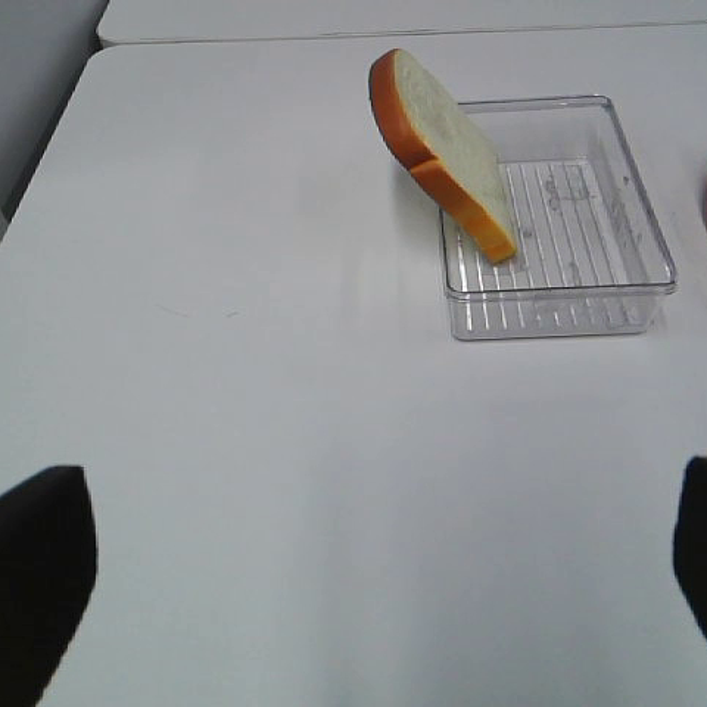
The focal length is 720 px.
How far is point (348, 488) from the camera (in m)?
0.391
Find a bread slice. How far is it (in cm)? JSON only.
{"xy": [451, 158], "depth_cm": 44.9}
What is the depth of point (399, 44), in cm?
68.8
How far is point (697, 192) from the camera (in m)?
0.537
